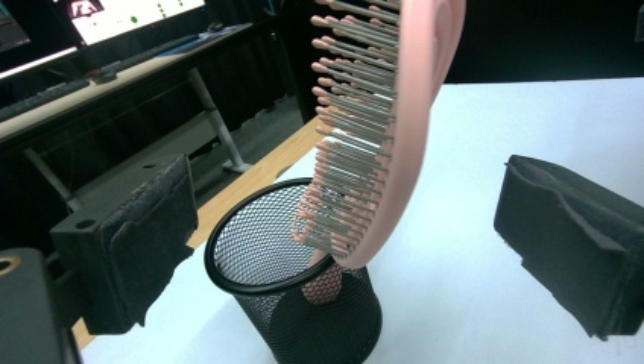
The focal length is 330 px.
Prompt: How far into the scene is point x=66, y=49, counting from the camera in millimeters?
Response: ~1223mm.

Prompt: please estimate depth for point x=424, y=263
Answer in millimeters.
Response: ~256mm.

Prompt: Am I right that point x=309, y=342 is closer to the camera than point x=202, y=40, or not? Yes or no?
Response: Yes.

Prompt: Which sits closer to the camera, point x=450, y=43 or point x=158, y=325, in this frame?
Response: Point x=450, y=43.

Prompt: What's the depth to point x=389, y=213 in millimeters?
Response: ~90mm.

